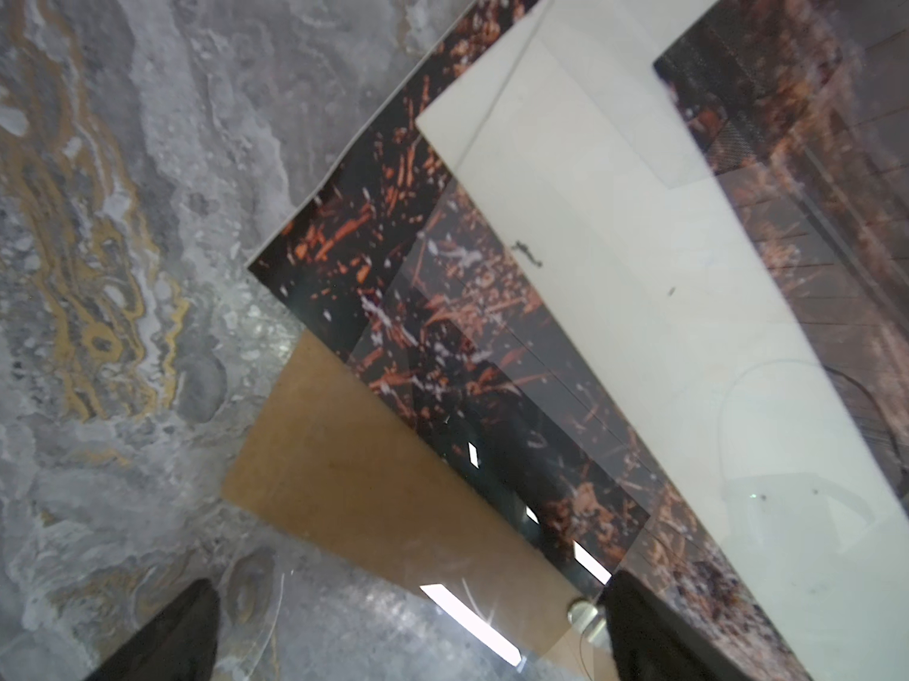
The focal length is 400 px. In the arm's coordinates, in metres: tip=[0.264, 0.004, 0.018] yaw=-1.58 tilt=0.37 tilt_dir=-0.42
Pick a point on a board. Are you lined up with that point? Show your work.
Board: at (345, 471)
Where the gripper would land: (400, 572)
Offset right in the image ≈ -0.013 m
Offset up in the image ≈ 0.026 m
Image right, in the arm's axes = (cos(yaw), sin(yaw)) = (cos(-1.58), sin(-1.58)) = (-0.009, -1.000)
Image up, in the arm's axes = (-sin(yaw), cos(yaw)) = (1.000, -0.009)
Move = offset right × image right + offset up × image up = -0.013 × (-0.009, -1.000) + 0.026 × (1.000, -0.009) = (0.026, 0.013) m
Goal = tip + move = (0.264, 0.004) + (0.026, 0.013) = (0.290, 0.017) m
Length of the move = √(0.026² + 0.013²) = 0.029 m
Lined up (within 0.02 m)? 0.029 ≥ 0.02, so no
